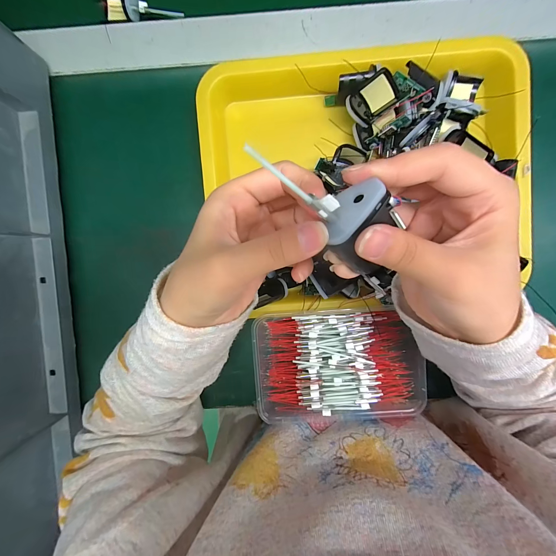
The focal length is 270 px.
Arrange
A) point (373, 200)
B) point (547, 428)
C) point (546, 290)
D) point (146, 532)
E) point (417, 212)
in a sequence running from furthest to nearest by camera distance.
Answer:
point (546, 290)
point (547, 428)
point (146, 532)
point (417, 212)
point (373, 200)

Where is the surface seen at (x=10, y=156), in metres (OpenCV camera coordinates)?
(-0.264, -0.121, 0.263)

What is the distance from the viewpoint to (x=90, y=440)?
0.229 meters

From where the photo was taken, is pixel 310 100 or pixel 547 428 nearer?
pixel 547 428

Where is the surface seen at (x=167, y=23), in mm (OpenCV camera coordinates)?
(-121, -278, 291)

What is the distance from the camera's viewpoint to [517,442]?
0.660 feet

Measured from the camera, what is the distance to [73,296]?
310 mm

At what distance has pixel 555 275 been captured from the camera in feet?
1.130

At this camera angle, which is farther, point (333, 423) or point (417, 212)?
point (333, 423)

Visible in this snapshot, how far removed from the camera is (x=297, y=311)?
0.903 ft

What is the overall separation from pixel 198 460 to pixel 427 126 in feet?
1.298

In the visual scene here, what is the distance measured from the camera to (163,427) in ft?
0.806

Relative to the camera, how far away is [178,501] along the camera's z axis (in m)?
0.198

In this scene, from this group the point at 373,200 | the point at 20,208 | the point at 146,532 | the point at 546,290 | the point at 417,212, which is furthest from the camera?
the point at 546,290

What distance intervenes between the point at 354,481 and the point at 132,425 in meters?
0.183

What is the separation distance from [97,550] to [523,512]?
26.2 centimetres

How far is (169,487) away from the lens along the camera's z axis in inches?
8.28

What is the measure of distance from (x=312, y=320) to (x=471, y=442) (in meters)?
0.181

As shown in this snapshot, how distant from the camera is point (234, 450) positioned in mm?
268

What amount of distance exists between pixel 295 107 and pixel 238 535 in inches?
15.41

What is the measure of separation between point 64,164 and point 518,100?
0.486m

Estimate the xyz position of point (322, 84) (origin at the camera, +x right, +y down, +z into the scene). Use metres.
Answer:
(0.046, -0.201, 0.276)
